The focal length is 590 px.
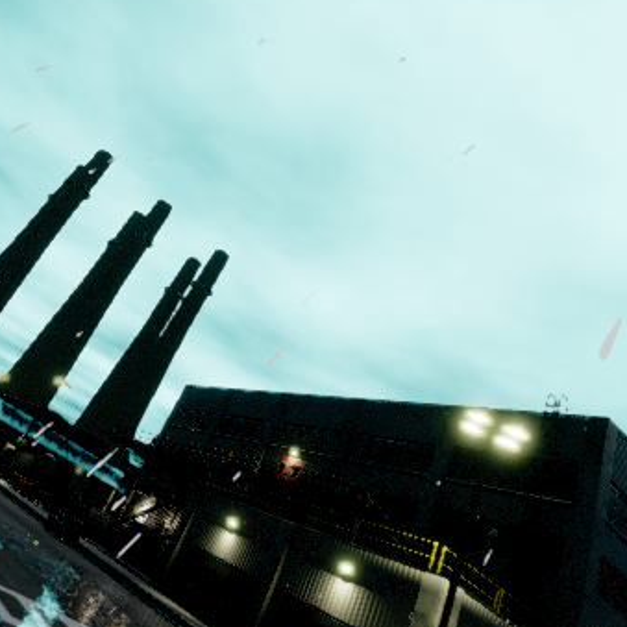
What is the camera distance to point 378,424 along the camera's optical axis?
39778 mm

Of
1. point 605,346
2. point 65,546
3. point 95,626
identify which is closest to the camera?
point 605,346

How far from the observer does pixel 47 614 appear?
12.5 meters

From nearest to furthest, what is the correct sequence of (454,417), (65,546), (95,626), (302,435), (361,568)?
(95,626) < (361,568) < (65,546) < (454,417) < (302,435)

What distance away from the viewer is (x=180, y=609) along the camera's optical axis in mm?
28251

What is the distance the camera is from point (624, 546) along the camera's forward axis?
1169 inches

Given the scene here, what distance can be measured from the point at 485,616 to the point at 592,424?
11288 mm

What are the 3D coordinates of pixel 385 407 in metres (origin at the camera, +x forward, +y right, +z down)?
(40.15, 4.41, 5.56)

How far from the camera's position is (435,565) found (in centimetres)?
3193

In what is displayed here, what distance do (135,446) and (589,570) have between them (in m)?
40.9

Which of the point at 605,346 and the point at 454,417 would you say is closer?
the point at 605,346

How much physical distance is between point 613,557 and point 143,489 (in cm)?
3633

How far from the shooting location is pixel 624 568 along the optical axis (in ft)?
96.7

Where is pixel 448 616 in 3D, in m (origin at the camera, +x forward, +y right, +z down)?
(20.21, 3.94, 8.85)

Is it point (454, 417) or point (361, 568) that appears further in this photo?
point (454, 417)

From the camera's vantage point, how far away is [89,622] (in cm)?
1442

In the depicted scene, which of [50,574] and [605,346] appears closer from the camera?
[605,346]

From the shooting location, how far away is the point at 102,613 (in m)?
16.8

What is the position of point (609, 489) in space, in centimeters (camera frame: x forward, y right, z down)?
(2895, 1290, 731)

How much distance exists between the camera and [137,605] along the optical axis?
23.3 metres

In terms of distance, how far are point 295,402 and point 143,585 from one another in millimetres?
19456

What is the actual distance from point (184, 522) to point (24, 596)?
21.0m

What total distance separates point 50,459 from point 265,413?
4175 cm
